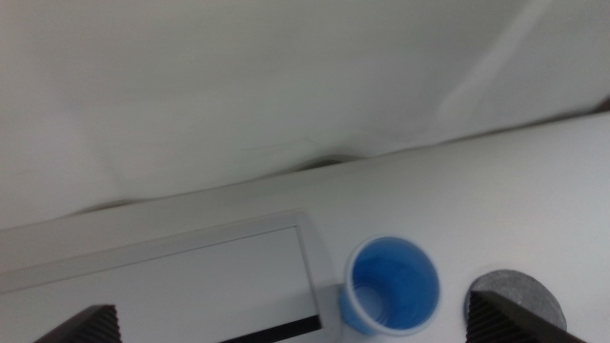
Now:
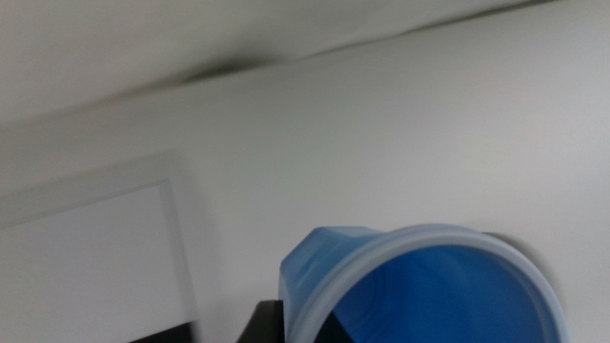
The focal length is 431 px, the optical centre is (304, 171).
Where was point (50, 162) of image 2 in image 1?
[220, 205]
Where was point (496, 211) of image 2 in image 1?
[517, 251]
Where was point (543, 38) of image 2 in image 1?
[541, 139]
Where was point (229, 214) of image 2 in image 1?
[333, 245]
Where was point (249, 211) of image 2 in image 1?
[347, 243]
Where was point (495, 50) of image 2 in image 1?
[509, 145]
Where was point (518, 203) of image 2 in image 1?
[532, 246]
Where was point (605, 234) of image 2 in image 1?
[595, 270]
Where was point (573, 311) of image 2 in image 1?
[577, 322]
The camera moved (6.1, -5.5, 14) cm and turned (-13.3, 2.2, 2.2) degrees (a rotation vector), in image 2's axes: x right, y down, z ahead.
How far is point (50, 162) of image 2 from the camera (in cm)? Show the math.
Same point in image 1: (220, 205)
Lens distortion: small
Without the rotation = (220, 205) rotated by (13.3, -2.2, -2.2) degrees = (201, 108)
Disparity in x = 201 − 50 = 151 px
Pixels from centre = 201 − 304 = -103 px
Depth = (focal length × move right − pixels from centre × move ahead) / disparity = (431 × 6.1 − (-103) × 14) / 151 = (2629.1 − (-1442)) / 151 = 4071.1 / 151 = 27.0 cm
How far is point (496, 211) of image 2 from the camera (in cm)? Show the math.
Same point in image 1: (517, 251)
Lens distortion: small
Without the rotation = (517, 251) rotated by (13.3, -2.2, -2.2) degrees = (495, 142)
Disparity in y = 142 − 211 = -69 px
Pixels from centre = 142 − 171 = -29 px
Depth = (focal length × move down − pixels from centre × move ahead) / disparity = (431 × (-5.5) − (-29) × 14) / (-69) = (-2370.5 − (-406)) / (-69) = -1964.5 / (-69) = 28.5 cm
